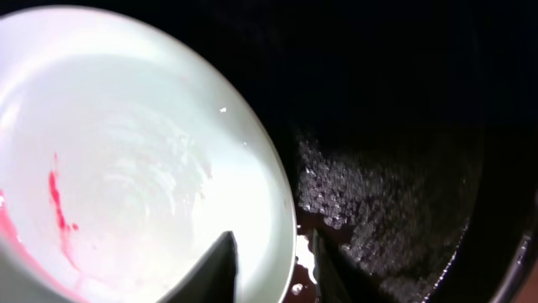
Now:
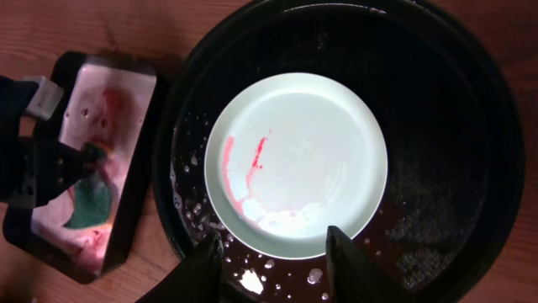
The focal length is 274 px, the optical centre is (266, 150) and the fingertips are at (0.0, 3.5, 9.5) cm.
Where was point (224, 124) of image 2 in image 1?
out of view
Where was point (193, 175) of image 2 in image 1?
out of view
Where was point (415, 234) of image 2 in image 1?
[372, 264]
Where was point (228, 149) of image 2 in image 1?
[3, 211]
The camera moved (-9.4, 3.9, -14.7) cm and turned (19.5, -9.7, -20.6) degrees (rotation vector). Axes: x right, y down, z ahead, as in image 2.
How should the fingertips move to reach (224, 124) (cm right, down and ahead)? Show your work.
In image 1: out of view, so can't triangulate
Depth by eye ≈ 31.4 cm
Right of the camera = (x - centre x) * depth / focal length = (224 - 266) * 31.4 / 274 = -4.8 cm
Down from the camera = (y - centre y) * depth / focal length = (124 - 150) * 31.4 / 274 = -3.0 cm
From the fingertips = (right, down, depth) - fingertips = (-4.8, -3.0, 31.4) - (0.0, 3.5, 9.5) = (-4.8, -6.5, 21.9) cm
Would the fingertips close on that exact spot? no
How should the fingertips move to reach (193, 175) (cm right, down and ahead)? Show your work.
In image 1: out of view, so can't triangulate
Depth by eye ≈ 32.4 cm
Right of the camera = (x - centre x) * depth / focal length = (193 - 266) * 32.4 / 274 = -8.6 cm
Down from the camera = (y - centre y) * depth / focal length = (175 - 150) * 32.4 / 274 = 3.0 cm
From the fingertips = (right, down, depth) - fingertips = (-8.6, 3.0, 32.4) - (0.0, 3.5, 9.5) = (-8.6, -0.5, 22.9) cm
Would the fingertips close on that exact spot? no
